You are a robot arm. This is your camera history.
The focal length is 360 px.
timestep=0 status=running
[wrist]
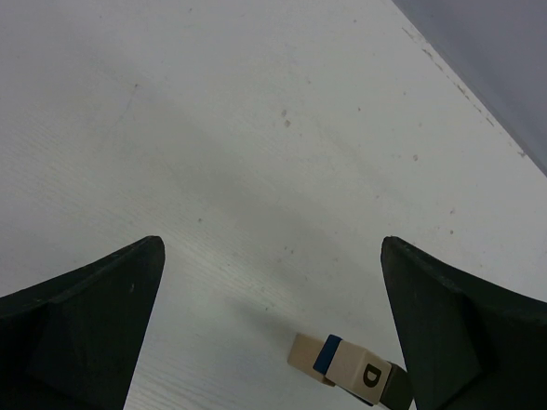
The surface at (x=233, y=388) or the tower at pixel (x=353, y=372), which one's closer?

The tower at pixel (x=353, y=372)

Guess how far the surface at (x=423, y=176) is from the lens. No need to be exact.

45 cm

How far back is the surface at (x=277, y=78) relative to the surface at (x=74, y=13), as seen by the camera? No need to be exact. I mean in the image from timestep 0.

8 cm

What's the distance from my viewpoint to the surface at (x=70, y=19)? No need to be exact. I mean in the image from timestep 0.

30 cm

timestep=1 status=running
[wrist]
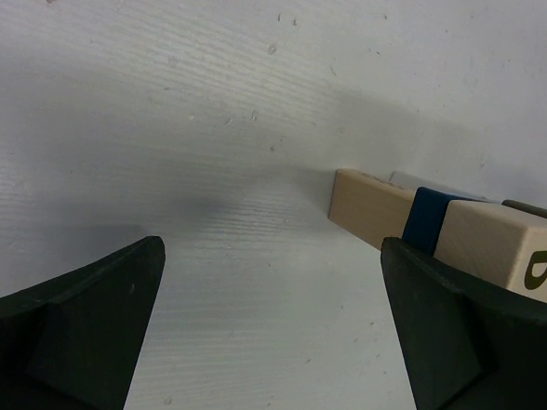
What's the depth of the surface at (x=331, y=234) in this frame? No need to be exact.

22 cm

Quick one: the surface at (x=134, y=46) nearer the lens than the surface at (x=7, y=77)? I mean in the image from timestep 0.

No

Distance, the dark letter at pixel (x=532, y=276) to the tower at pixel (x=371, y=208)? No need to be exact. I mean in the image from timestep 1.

7 cm

